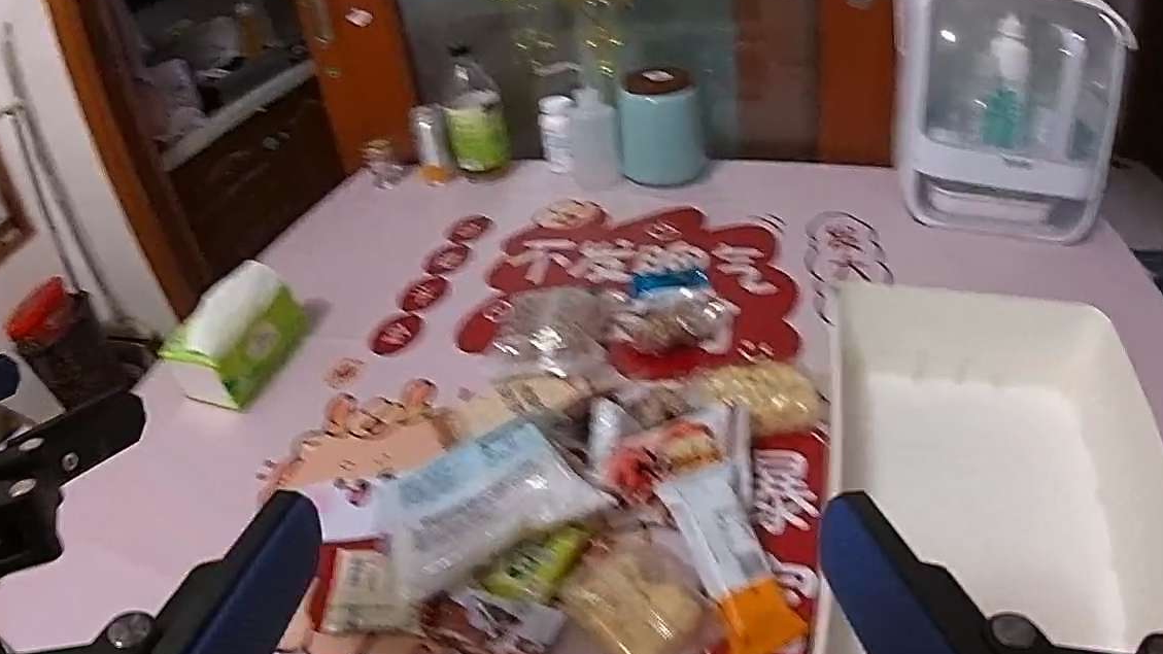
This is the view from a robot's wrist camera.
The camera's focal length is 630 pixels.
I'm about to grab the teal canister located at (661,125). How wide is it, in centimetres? 10.2
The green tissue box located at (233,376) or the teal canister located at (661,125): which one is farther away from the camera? teal canister
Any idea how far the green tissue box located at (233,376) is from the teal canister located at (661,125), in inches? 22.1
